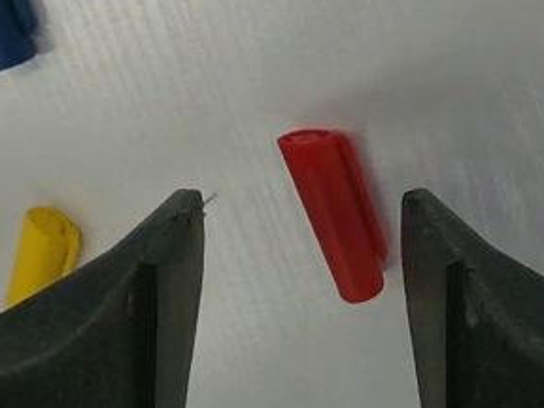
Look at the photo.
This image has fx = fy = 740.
Let me know the depth of the point at (516, 191).
15.9cm

Would the point at (223, 371) be farther from the viewpoint than the point at (125, 344)?
yes

In terms of depth, which comes first from the camera: the point at (12, 187) or the point at (393, 99)?
the point at (393, 99)

The point at (165, 176) is how far from the camera?
18.3cm

Estimate the distance that separates the point at (223, 371) and the point at (125, 344).
12.0cm

For this image, determine the depth of the point at (541, 352).
6.9cm

